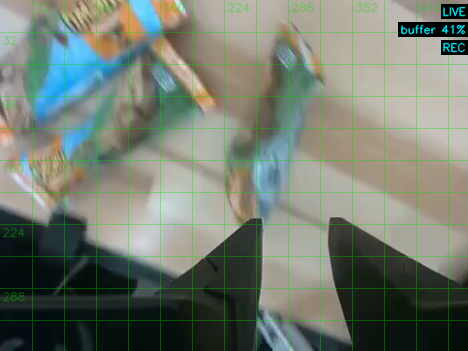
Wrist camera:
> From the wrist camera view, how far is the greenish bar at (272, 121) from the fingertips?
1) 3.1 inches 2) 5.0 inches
1) 3.1 inches
